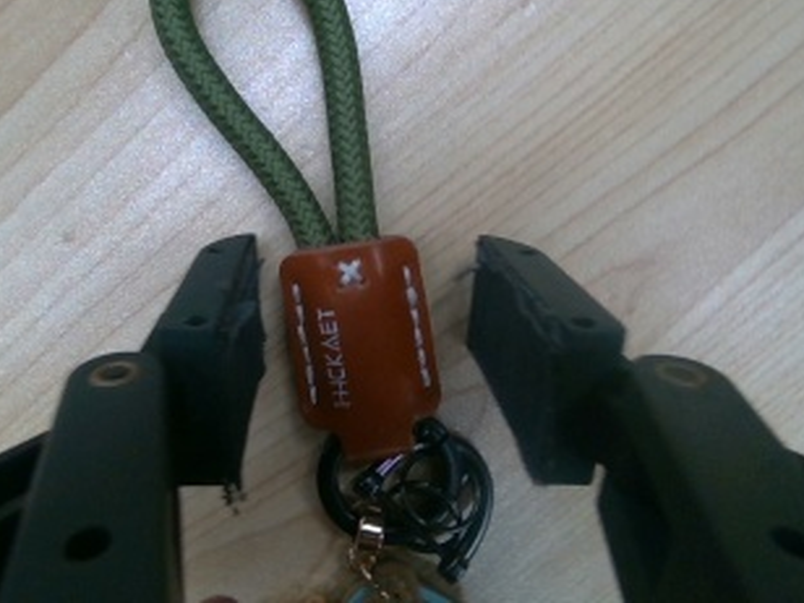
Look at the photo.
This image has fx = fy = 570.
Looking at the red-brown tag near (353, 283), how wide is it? Probably around 2.5 centimetres.
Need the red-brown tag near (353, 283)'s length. It comes to about 3.9 centimetres.
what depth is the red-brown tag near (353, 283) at 9.9 centimetres, roughly.
